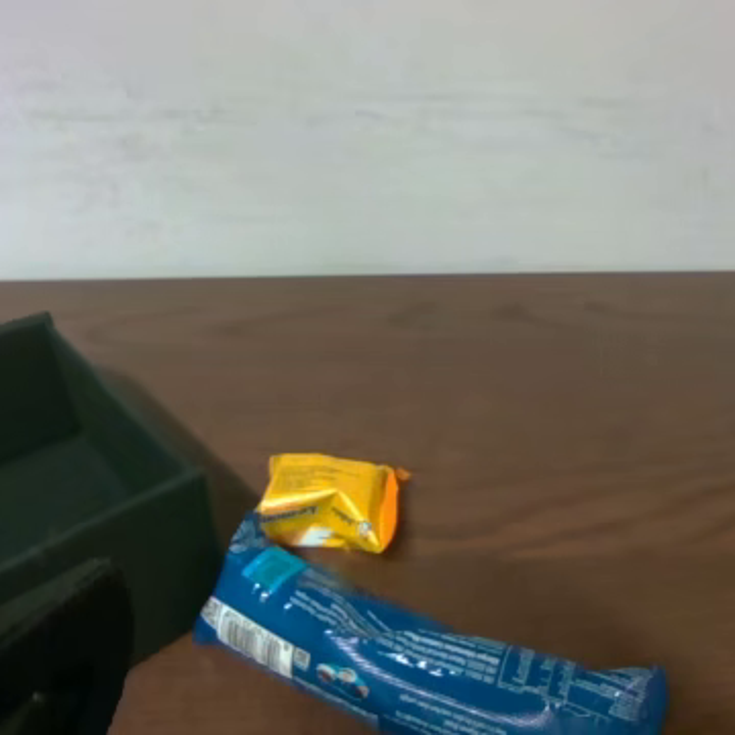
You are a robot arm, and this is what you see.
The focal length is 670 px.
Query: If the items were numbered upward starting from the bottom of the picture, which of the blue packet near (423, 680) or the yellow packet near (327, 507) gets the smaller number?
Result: the blue packet
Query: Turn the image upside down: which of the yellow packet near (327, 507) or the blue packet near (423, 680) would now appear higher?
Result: the blue packet
